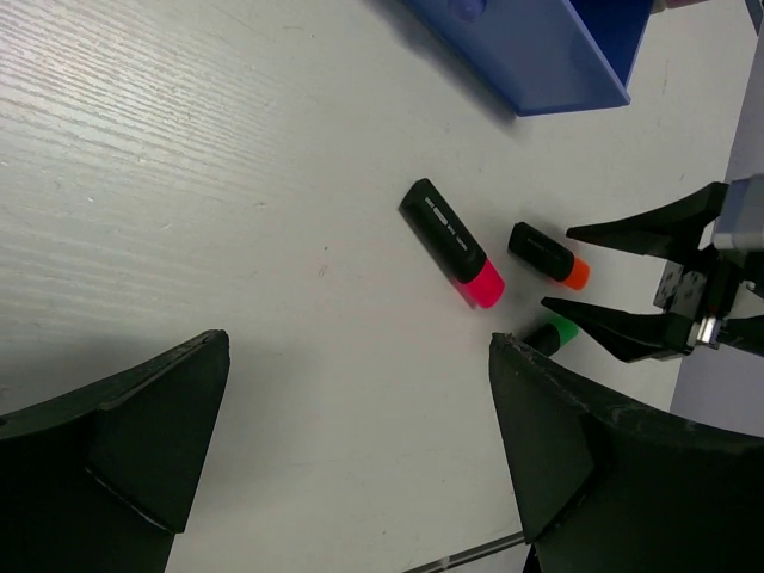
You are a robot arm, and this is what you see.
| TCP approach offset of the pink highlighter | 130 mm |
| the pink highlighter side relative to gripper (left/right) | right |
